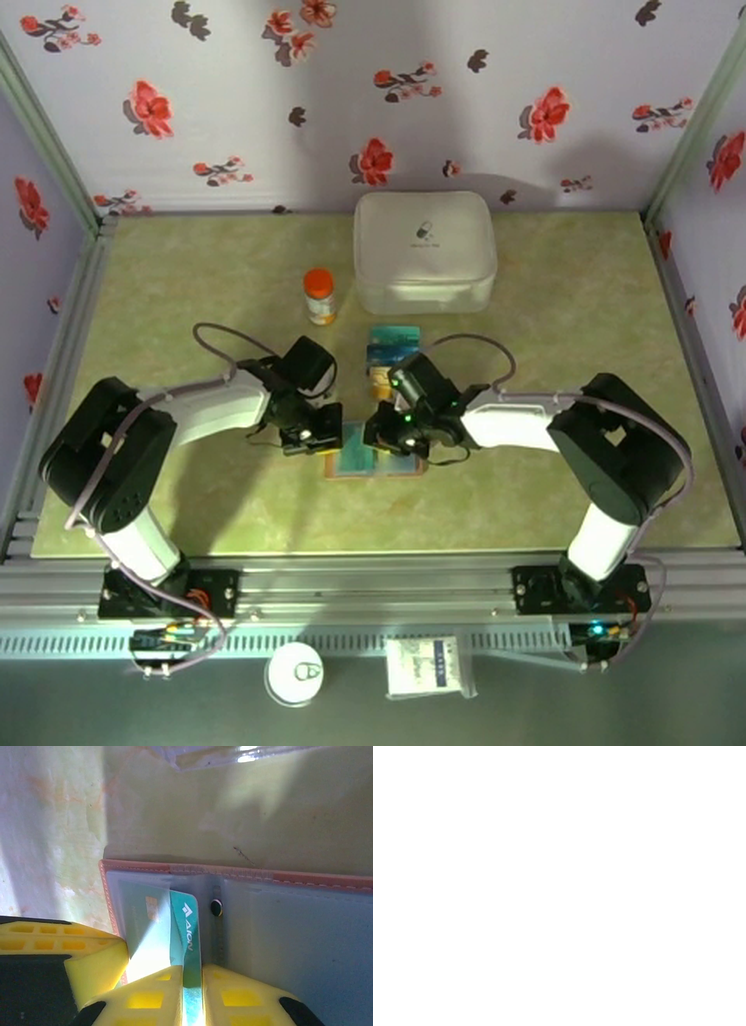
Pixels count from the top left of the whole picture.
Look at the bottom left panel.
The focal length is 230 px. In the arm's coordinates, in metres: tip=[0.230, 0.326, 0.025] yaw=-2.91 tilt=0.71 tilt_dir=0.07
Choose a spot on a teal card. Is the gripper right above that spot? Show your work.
Teal card: at (185, 921)
Going straight down, the gripper lands at: (192, 975)
Gap right in the image ≈ -0.004 m
Gap up in the image ≈ 0.023 m
Image right, in the arm's axes = (cos(yaw), sin(yaw)) = (cos(-2.91), sin(-2.91)) = (-0.973, -0.230)
Image up, in the arm's axes = (-sin(yaw), cos(yaw)) = (0.230, -0.973)
Move = gap right × image right + gap up × image up = -0.004 × (-0.973, -0.230) + 0.023 × (0.230, -0.973) = (0.009, -0.021) m
Target = tip + move = (0.230, 0.326) + (0.009, -0.021) = (0.239, 0.305) m
Distance to move = √(0.009² + (-0.021)²) = 0.023 m
Lined up (within 0.02 m)? 0.023 ≥ 0.02, so no
